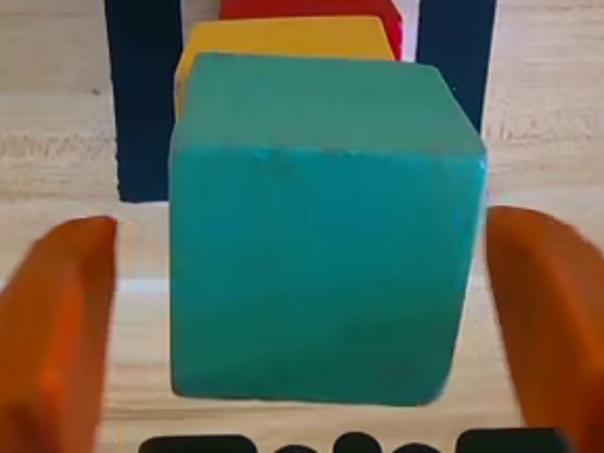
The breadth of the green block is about 3.9 cm.
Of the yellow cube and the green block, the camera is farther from the yellow cube.
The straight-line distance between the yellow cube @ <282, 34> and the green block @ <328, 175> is 7.3 cm.
